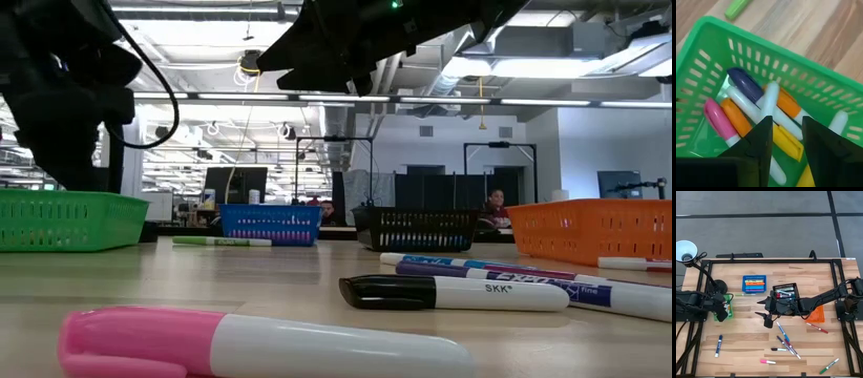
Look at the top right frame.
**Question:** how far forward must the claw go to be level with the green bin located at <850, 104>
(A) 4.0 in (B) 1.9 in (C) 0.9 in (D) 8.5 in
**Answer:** (C) 0.9 in

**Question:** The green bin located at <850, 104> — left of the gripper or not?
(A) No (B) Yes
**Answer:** (A) No

